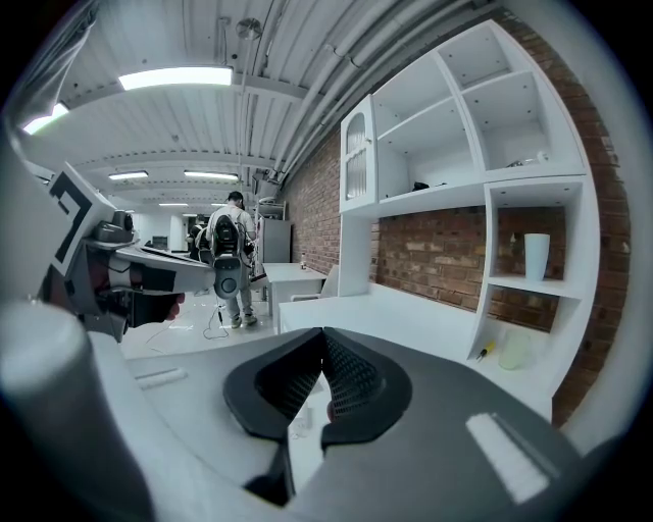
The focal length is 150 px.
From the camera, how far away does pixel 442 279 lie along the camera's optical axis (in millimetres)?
646

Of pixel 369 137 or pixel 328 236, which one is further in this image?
pixel 328 236

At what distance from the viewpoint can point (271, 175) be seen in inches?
125.63

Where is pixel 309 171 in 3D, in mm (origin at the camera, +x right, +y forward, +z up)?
(-229, 2233, 1319)

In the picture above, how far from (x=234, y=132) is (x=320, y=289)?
2953 mm

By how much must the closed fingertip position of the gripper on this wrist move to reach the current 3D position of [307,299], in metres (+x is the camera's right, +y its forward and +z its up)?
(-0.157, 1.363, -0.373)

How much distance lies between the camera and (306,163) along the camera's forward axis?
2.358 meters

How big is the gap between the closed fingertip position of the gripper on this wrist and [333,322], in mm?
550

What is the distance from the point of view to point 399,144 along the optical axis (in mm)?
609

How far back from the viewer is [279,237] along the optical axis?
9.136 feet

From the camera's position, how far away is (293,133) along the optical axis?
68.90 inches

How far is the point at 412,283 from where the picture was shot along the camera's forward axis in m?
0.800

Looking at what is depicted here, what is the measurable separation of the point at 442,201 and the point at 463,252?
0.272m

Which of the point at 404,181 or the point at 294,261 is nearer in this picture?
the point at 404,181

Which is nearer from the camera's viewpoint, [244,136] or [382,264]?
[382,264]

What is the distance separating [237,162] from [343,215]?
10.621ft

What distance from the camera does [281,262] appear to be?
2819 millimetres

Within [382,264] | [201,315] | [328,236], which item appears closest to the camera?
[382,264]

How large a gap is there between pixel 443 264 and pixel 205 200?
591.7 cm

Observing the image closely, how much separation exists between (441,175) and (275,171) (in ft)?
10.578

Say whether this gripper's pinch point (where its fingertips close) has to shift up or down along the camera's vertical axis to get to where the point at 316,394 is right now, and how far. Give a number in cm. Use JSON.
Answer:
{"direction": "down", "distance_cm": 36.6}

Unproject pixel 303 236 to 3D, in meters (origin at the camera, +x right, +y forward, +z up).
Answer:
(-0.330, 2.415, 0.315)

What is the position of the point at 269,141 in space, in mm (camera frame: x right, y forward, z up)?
(-1011, 2390, 2135)

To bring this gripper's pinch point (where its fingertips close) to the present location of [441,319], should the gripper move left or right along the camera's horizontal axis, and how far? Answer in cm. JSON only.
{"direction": "right", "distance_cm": 52.7}

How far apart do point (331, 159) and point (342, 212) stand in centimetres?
116.4

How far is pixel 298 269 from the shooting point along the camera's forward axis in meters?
1.981

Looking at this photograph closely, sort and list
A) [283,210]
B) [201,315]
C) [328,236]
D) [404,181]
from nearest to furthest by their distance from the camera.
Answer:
1. [404,181]
2. [328,236]
3. [201,315]
4. [283,210]
